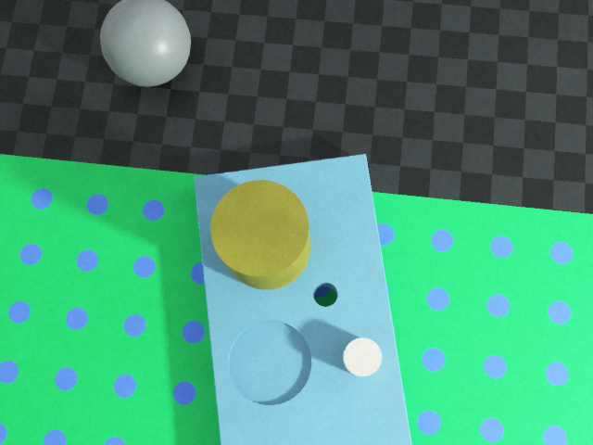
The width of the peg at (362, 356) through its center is 2.1 centimeters.
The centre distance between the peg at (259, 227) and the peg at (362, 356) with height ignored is 8.7 centimeters.
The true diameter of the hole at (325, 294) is 1.5 centimeters.
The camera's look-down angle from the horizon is 77 deg.
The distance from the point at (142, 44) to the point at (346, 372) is 23.0 centimeters.
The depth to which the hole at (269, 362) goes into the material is 0.3 centimeters.
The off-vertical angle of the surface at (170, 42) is 39 deg.
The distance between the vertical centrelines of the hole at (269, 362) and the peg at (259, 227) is 6.9 centimeters.
